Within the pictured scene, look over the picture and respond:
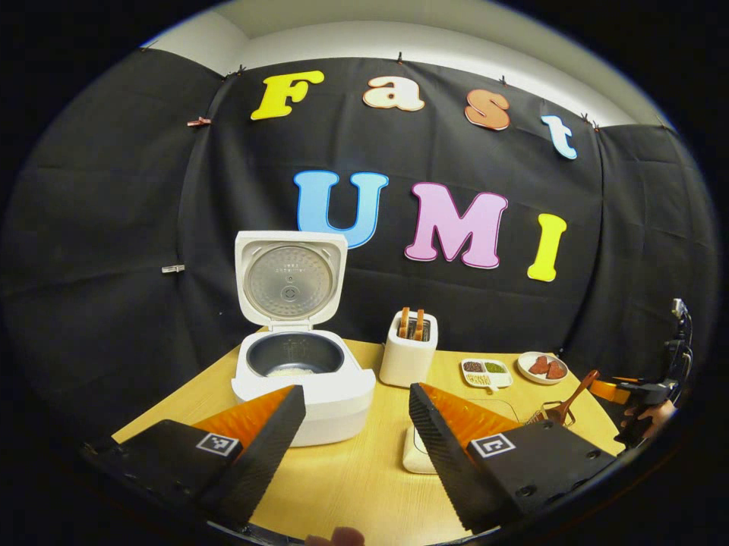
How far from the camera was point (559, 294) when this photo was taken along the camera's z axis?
30.70 inches

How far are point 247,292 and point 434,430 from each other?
481 millimetres

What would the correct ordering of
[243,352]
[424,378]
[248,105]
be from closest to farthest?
[243,352] < [424,378] < [248,105]

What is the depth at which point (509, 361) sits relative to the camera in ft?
2.243

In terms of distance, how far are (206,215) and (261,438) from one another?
0.989 m

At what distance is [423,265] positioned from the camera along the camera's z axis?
81.2 cm

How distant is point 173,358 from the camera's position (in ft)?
2.465

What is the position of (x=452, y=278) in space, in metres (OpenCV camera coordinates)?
(0.305, 0.022, 0.805)

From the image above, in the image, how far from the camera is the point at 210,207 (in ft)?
2.593

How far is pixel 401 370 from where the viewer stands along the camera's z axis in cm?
53.6

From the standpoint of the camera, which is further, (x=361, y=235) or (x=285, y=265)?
(x=361, y=235)

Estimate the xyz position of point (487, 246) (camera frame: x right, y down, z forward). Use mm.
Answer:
(432, -108, 774)

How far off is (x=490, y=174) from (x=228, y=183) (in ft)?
3.187

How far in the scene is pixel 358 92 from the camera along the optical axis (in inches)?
27.20

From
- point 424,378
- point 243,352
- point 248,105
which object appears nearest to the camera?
point 243,352

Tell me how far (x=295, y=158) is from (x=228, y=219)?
0.361 m

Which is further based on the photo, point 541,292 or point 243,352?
point 541,292

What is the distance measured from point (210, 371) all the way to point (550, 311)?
4.074 ft

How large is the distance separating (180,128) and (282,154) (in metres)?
0.533

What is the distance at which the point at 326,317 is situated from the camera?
573mm

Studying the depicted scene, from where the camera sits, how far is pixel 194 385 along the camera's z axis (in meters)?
0.422

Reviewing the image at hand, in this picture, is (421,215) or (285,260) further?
(421,215)

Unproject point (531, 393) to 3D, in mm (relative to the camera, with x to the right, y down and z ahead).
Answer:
(485, 385, 489)
